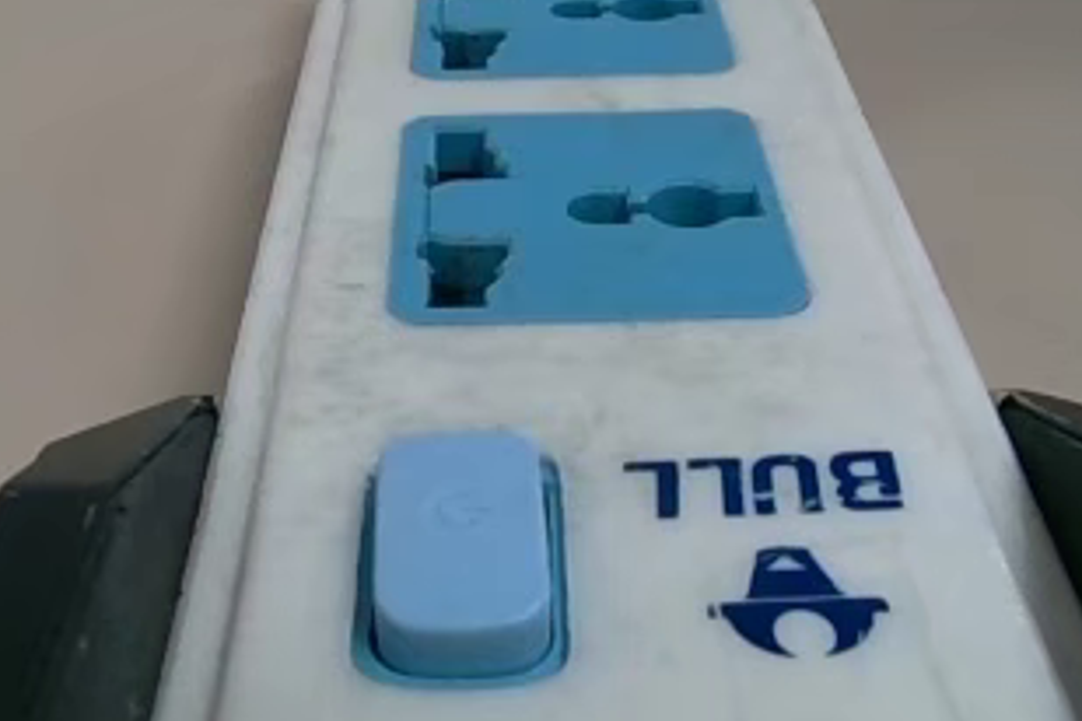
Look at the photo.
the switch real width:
1.1 centimetres
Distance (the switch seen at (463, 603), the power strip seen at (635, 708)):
1.1 centimetres
